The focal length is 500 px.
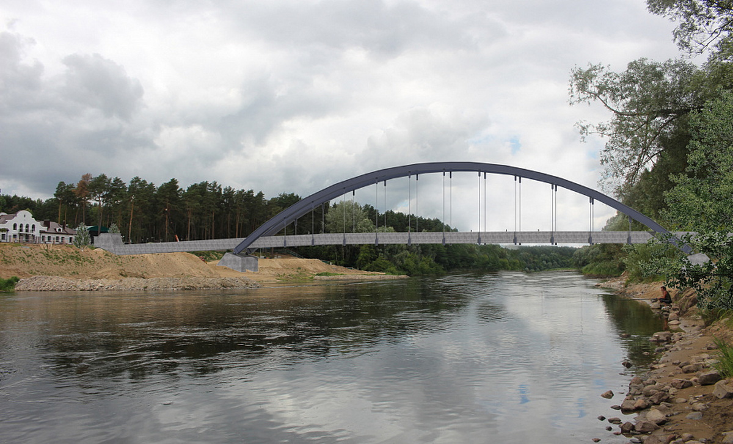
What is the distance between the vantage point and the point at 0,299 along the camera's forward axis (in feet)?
117

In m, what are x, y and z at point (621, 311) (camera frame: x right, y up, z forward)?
(14.34, -5.05, 28.23)

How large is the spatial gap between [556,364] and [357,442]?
8.24 m

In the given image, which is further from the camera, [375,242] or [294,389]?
[375,242]

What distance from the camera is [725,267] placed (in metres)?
9.47

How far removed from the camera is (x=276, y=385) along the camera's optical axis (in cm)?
1241

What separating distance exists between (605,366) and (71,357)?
1596cm

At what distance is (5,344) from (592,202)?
59.2 m

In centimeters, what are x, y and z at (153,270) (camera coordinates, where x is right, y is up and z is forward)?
(-2586, -592, 6081)

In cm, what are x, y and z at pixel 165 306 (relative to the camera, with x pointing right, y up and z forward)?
(-1301, -547, 3256)

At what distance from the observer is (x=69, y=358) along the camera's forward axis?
614 inches

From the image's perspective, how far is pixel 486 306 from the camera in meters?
32.8

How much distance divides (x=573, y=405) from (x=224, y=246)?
66.3m

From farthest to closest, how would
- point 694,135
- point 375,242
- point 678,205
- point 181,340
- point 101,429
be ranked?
point 375,242 → point 181,340 → point 694,135 → point 678,205 → point 101,429

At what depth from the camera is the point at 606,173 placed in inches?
1367

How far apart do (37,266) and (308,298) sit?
3137cm

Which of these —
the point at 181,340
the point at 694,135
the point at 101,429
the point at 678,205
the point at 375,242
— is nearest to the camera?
the point at 101,429

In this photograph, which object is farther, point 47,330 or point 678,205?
point 47,330

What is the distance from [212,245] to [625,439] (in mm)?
67561

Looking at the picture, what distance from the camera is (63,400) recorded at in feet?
36.4

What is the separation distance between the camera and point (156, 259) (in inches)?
2507

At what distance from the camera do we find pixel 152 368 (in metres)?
14.2

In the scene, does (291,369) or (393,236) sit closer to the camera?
(291,369)
